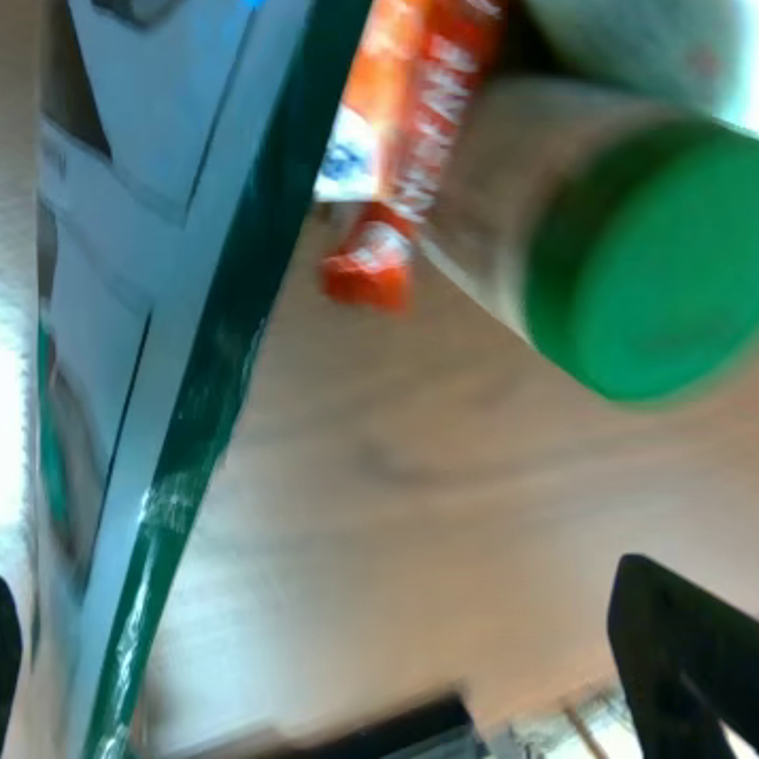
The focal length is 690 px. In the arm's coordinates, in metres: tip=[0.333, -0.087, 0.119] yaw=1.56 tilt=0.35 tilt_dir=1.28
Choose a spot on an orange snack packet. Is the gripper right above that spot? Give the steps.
Orange snack packet: pixel (368, 268)
Going straight down, the gripper lands at: (149, 279)
Gap right in the image ≈ 0.066 m
Gap up in the image ≈ -0.001 m
Image right, in the arm's axes = (cos(yaw), sin(yaw)) = (cos(1.56), sin(1.56)) = (0.011, 1.000)
Image up, in the arm's axes = (-sin(yaw), cos(yaw)) = (-1.000, 0.011)
Move = gap right × image right + gap up × image up = 0.066 × (0.011, 1.000) + (-0.001) × (-1.000, 0.011) = (0.002, 0.066) m
Target = tip + move = (0.333, -0.087) + (0.002, 0.066) = (0.335, -0.021) m
Length of the move = √(0.002² + 0.066²) = 0.066 m
Lined up (within 0.02 m)? 0.066 ≥ 0.02, so no
